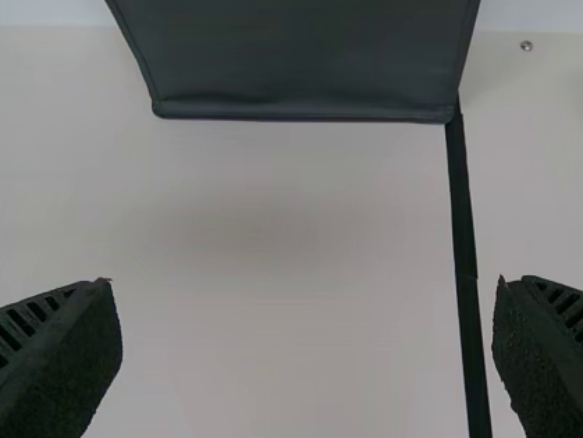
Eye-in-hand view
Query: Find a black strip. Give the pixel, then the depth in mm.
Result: x=468, y=287, 448 mm
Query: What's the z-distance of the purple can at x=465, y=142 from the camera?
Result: I can't answer that: there isn't a purple can in the photo.
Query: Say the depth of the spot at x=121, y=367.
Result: 437 mm.
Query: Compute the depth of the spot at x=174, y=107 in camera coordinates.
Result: 546 mm.
